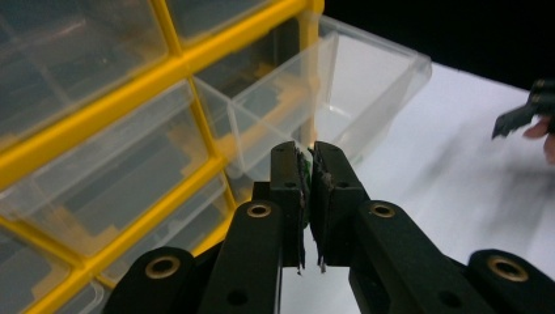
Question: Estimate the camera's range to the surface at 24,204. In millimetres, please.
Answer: Close to 136 millimetres.

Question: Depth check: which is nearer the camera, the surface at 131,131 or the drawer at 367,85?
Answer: The surface at 131,131 is nearer.

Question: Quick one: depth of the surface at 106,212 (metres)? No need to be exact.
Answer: I'd say 0.19 metres.

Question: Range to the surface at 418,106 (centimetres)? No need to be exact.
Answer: That's 44 centimetres.

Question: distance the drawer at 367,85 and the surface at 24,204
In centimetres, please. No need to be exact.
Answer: About 24 centimetres, straight-line.

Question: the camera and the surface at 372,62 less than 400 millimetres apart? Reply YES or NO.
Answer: YES

